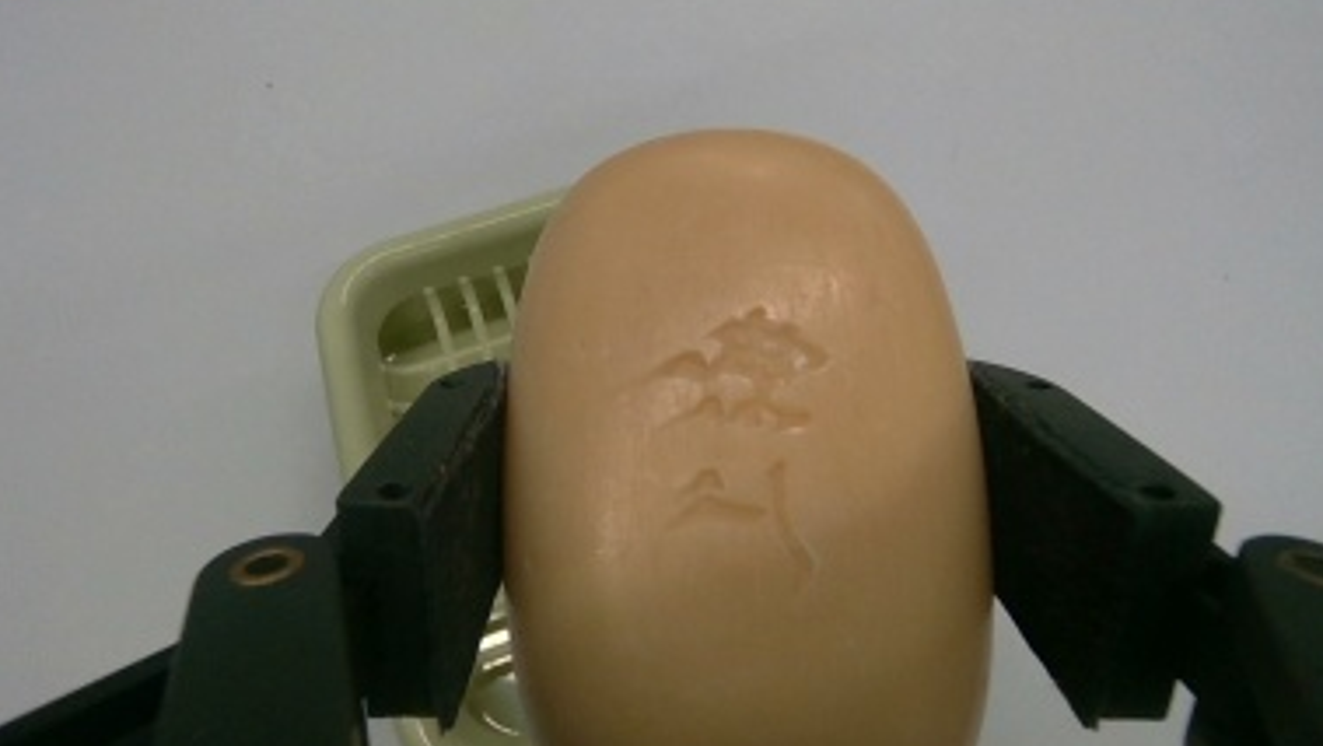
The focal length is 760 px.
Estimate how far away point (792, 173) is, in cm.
8.1
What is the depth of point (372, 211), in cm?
21.8
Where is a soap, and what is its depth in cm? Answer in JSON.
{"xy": [750, 520], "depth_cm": 6.9}
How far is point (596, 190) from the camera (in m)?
0.085
